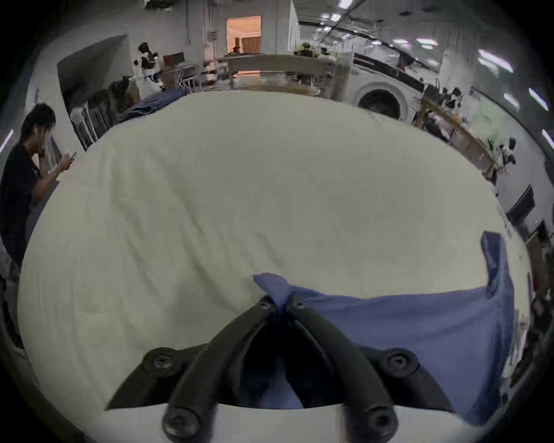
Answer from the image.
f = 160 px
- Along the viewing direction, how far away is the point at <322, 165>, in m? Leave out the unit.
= 0.229
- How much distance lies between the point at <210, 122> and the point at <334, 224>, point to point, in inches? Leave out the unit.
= 13.2
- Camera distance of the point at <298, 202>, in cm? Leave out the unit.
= 18.4
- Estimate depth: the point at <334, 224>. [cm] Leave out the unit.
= 17.1
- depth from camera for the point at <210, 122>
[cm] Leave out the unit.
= 30.3
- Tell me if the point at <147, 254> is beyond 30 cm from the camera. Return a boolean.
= false
